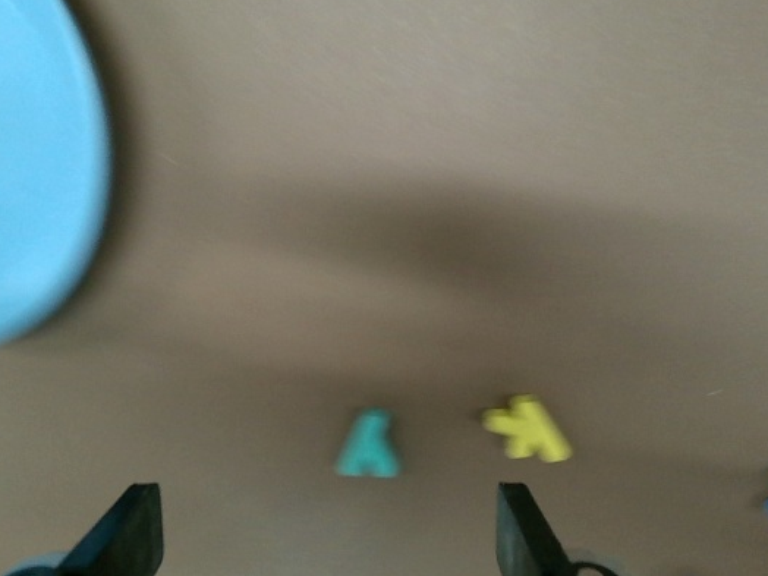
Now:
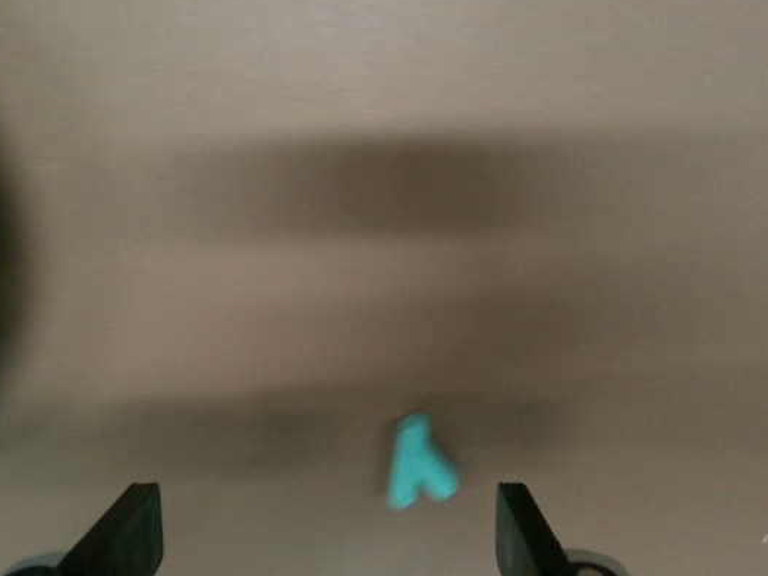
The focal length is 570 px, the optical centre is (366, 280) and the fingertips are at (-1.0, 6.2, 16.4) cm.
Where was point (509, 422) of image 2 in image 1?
[449, 432]
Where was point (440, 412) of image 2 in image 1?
[400, 412]
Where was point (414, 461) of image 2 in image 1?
[367, 443]
